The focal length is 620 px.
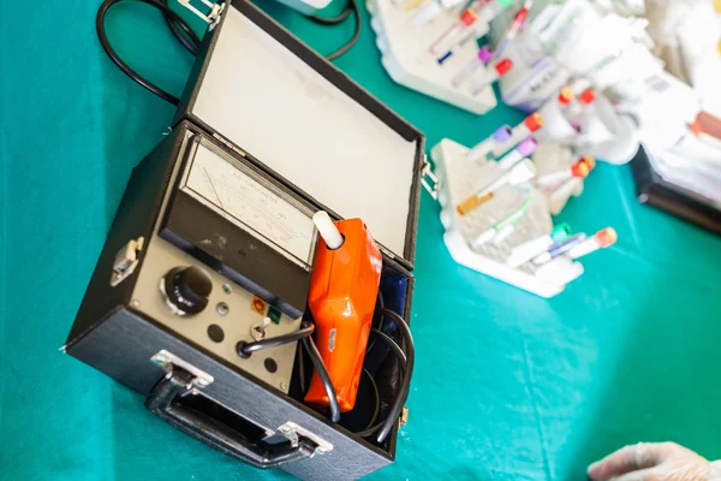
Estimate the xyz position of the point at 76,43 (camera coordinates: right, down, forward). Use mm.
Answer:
(-400, -277, 871)

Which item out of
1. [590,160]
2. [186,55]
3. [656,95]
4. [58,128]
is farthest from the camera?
[656,95]

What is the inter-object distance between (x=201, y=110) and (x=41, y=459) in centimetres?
42

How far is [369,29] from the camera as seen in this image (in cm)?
132

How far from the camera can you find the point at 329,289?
28.3 inches

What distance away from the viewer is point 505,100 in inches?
59.7

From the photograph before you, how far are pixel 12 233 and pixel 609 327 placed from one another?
3.88 ft

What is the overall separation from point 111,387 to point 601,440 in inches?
36.3

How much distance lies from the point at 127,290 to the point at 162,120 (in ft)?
1.36

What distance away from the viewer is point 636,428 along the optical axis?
125cm

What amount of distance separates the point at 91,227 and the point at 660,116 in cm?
139

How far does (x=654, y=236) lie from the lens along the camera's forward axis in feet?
5.38

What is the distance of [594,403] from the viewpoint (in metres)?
1.24

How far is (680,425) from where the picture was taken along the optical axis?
4.36 ft

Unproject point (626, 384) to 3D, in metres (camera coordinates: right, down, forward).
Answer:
(0.56, 0.30, 1.31)

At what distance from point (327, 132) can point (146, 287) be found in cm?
44

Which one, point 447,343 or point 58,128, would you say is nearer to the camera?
point 58,128

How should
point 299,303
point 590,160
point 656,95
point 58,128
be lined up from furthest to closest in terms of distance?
point 656,95 > point 590,160 > point 58,128 > point 299,303

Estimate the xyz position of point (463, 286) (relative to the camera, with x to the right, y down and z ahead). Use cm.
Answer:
(20, 9, 119)

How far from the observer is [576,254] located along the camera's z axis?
4.08 feet

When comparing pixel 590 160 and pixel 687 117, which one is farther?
pixel 687 117

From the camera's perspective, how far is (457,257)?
3.95 feet

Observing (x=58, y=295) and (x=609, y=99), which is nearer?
(x=58, y=295)
